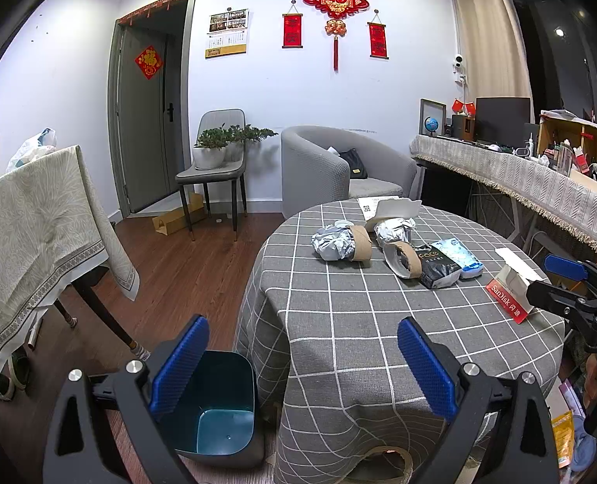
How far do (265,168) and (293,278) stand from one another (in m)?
1.62

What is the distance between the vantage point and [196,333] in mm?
90

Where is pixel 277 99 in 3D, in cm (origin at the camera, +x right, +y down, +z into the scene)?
(-15.4, -103.1, 150.0)

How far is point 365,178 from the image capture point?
4.753 feet

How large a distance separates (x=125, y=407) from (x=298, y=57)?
190.0cm

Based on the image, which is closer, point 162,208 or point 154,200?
point 162,208

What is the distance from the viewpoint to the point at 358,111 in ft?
5.03

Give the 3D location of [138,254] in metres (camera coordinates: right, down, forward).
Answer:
(-1.043, 0.072, 1.310)

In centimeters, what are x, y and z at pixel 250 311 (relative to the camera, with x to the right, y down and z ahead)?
(-6.7, 9.8, 32.3)

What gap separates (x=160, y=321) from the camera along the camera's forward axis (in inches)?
33.09

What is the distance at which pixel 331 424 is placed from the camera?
16.2cm

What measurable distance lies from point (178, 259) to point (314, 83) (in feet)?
4.88

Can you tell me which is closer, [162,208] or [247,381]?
[247,381]

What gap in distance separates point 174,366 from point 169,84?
304.7cm

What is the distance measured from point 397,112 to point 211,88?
1413 millimetres

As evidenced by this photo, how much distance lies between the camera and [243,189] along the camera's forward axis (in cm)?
171.1

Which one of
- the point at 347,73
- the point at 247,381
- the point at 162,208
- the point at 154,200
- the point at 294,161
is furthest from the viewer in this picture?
the point at 154,200

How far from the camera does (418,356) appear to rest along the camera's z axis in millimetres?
81

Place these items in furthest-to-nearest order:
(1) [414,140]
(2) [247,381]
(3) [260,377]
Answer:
(1) [414,140], (2) [247,381], (3) [260,377]

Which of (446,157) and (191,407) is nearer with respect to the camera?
(191,407)

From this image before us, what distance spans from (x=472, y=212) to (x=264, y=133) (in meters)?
1.66

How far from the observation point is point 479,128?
1292 mm

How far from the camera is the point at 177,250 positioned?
1351 millimetres
